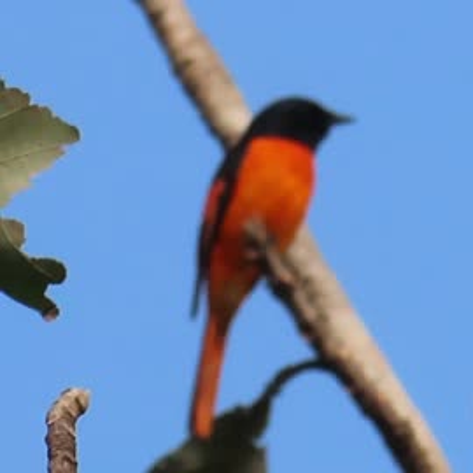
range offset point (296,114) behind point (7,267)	0.398 metres
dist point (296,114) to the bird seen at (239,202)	0.122 metres
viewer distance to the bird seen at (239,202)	1.159 metres
